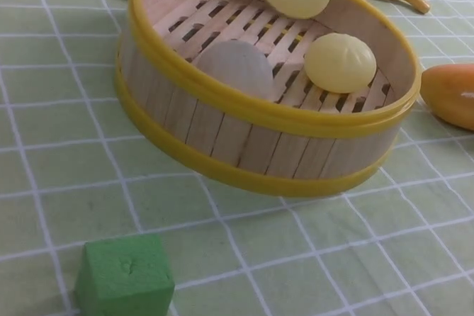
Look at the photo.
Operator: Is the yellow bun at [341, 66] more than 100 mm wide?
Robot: No.
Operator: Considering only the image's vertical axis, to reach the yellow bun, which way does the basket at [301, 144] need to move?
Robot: up
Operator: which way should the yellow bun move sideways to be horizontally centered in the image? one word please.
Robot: left
